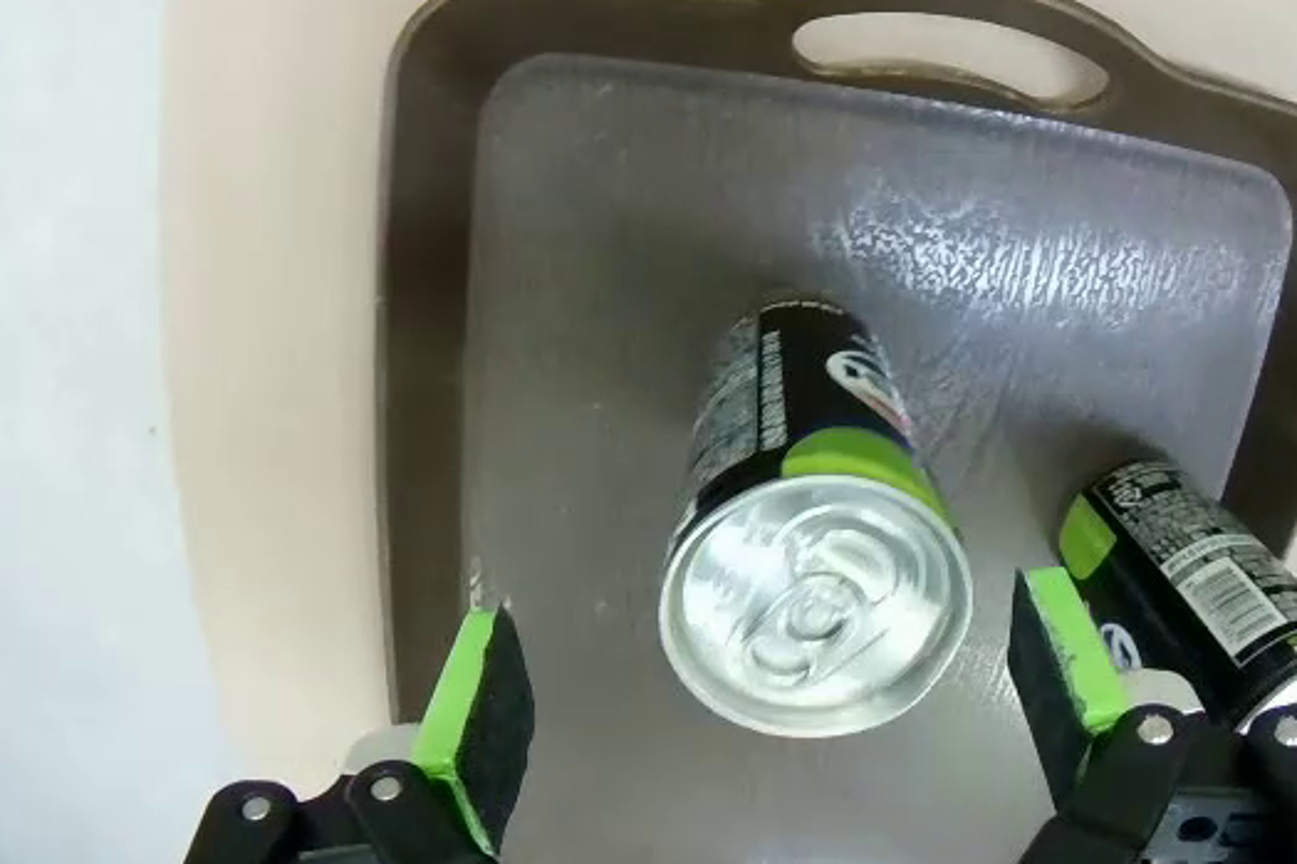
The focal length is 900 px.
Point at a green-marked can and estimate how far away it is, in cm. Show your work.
Position in the image: (813, 590)
Endpoints: (689, 495), (963, 555)
Size in the image = √((963 - 689)² + (555 - 495)²) = 280 px
Actual size ≈ 4.6 cm
Distance from the camera = focal length · actual size / size in the image = 900 · 4.6 / 280 = 14.8 cm
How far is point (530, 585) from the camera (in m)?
0.28
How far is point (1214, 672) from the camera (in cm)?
17.1
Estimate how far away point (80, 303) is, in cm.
26.8
